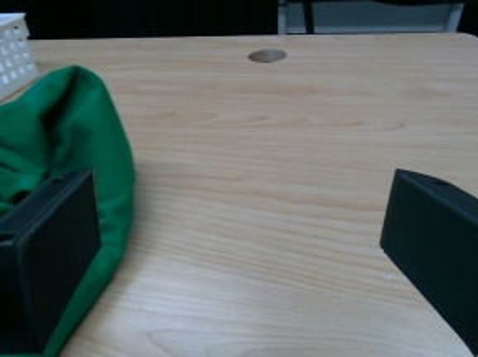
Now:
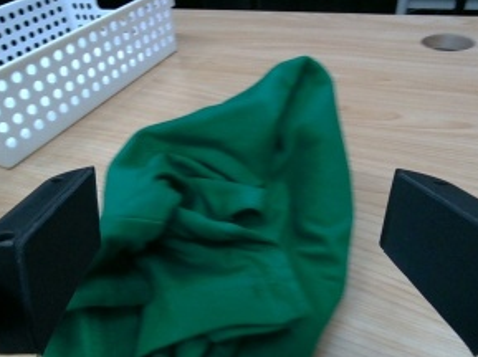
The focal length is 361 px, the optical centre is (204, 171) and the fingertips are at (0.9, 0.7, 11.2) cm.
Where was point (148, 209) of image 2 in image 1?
out of view
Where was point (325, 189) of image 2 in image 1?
[102, 171]
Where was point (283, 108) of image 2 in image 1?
[50, 107]
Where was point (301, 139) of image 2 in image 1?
[77, 133]
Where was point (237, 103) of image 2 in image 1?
[8, 105]
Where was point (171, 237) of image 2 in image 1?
out of view
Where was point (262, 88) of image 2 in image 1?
[30, 92]
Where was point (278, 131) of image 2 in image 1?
[53, 127]
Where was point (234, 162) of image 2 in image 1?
[16, 156]
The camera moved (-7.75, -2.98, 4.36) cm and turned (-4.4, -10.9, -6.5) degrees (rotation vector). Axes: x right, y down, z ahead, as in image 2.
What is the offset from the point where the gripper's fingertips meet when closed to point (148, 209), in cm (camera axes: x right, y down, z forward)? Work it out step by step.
Same point in image 1: out of view, so can't triangulate
Depth ≈ 13.4 cm
Right of the camera = (x − centre x) × depth / focal length = (148 − 204) × 13.4 / 361 = -2.1 cm
Down from the camera = (y − centre y) × depth / focal length = (209 − 171) × 13.4 / 361 = 1.4 cm
From the fingertips = (right, down, depth) − fingertips = (-2.1, 1.4, 13.4) − (0.9, 0.7, 11.2) = (-3.0, 0.7, 2.2) cm
Between the fingers? no
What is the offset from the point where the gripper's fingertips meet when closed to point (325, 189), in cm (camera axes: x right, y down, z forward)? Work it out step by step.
Same point in image 1: (102, 171)
Lens distortion: small
Without the rotation = (102, 171) rotated by (4.4, 10.9, 6.5) degrees = (175, 136)
Parallax in x = 175 − 325 = -150 px
Pixels from centre = 175 − 204 = -29 px
Depth = (focal length × move right − pixels from centre × move ahead) / parallax = (361 × (-7.75) − (-29) × 4.36) / (-150) = (-2797.75 − (-126.44)) / (-150) = -2671.31 / (-150) = 17.8 cm
Right of the camera = (x − centre x) × depth / focal length = (325 − 204) × 17.8 / 361 = 6.0 cm
Down from the camera = (y − centre y) × depth / focal length = (189 − 171) × 17.8 / 361 = 0.9 cm
From the fingertips = (right, down, depth) − fingertips = (6.0, 0.9, 17.8) − (0.9, 0.7, 11.2) = (5.1, 0.2, 6.6) cm
Between the fingers? no
